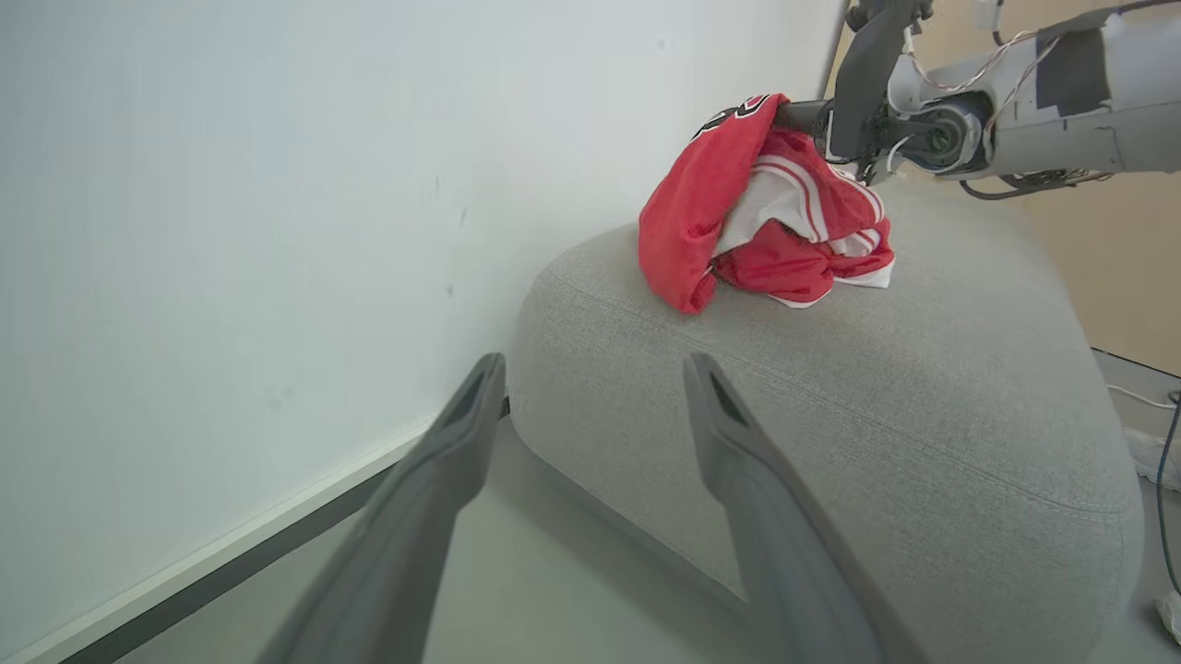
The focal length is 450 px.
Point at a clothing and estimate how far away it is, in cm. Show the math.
Position in the image: (748, 178)
Endpoints: (644, 209), (877, 195)
Apparent size = sqrt((877 - 644)**2 + (209 - 195)**2) = 233 px
Real size ~ 19.2 cm
Distance = focal length * real size / apparent size = 450 * 19.2 / 233 = 37.1 cm
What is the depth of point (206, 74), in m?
0.289
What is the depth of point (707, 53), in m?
0.774
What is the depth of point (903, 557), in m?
0.301
